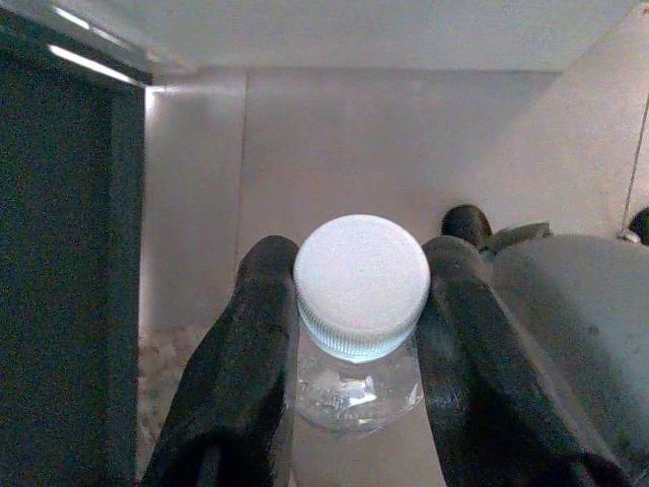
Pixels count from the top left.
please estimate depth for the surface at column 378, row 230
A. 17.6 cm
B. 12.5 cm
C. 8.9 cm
C. 8.9 cm
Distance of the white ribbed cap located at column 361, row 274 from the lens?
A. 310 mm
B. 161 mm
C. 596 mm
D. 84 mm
D. 84 mm
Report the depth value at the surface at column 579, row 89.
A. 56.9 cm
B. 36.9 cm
A. 56.9 cm
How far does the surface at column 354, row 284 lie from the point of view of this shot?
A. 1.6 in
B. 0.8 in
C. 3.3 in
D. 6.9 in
C. 3.3 in
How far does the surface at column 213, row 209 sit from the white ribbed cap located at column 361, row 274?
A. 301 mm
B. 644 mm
B. 644 mm
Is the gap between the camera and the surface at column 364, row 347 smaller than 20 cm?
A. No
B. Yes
B. Yes
